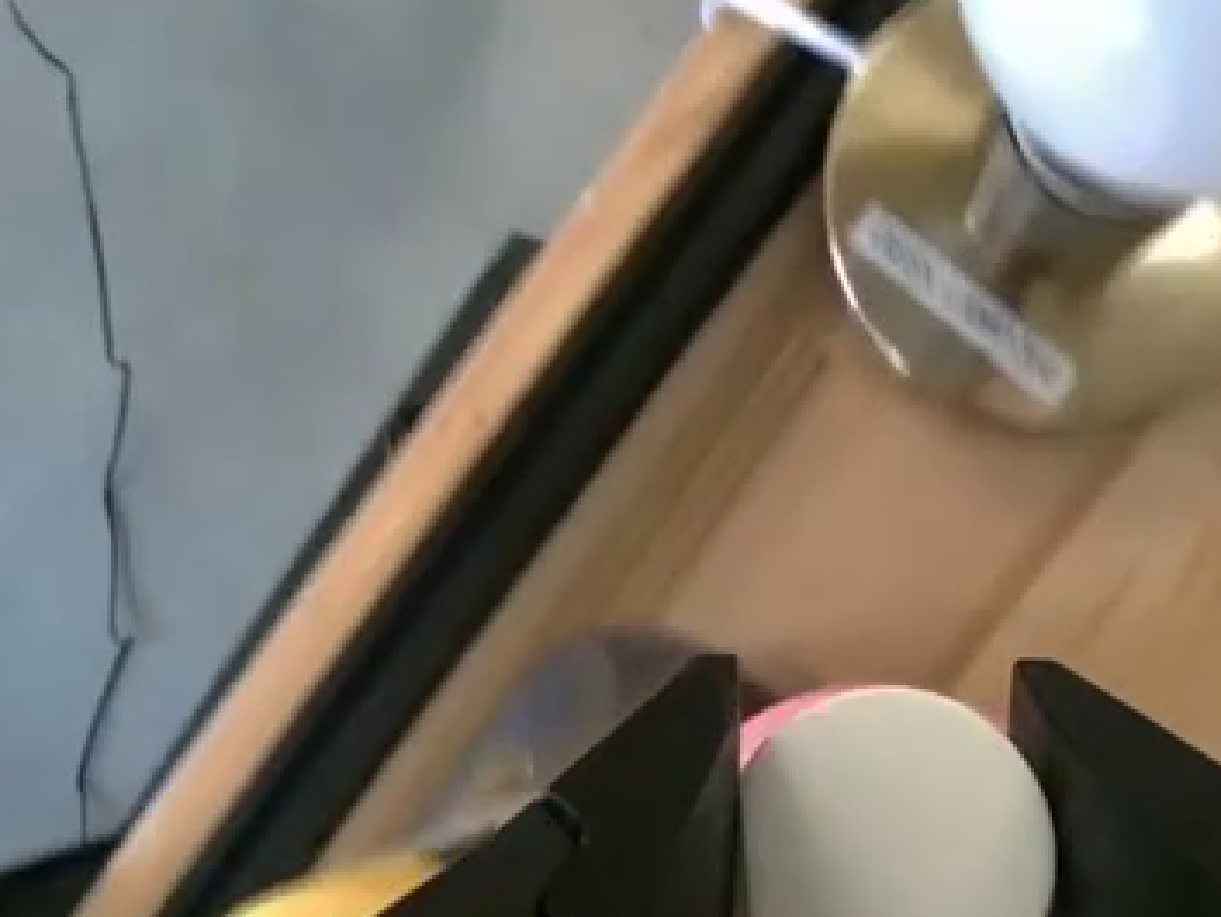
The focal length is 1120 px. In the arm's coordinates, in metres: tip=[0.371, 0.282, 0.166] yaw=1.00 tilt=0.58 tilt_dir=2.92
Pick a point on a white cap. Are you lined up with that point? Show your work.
White cap: at (873, 859)
Where the gripper would land: (882, 733)
Gap right in the image ≈ 0.001 m
Gap up in the image ≈ -0.010 m
Image right, in the arm's axes = (cos(yaw), sin(yaw)) = (cos(1.00), sin(1.00)) = (0.540, 0.841)
Image up, in the arm's axes = (-sin(yaw), cos(yaw)) = (-0.841, 0.540)
Move = gap right × image right + gap up × image up = 0.001 × (0.540, 0.841) + (-0.010) × (-0.841, 0.540) = (0.009, -0.005) m
Goal = tip + move = (0.371, 0.282) + (0.009, -0.005) = (0.380, 0.277) m
Length of the move = √(0.009² + (-0.005)²) = 0.010 m
Lined up (within 0.02 m)? 0.010 < 0.02, so yes
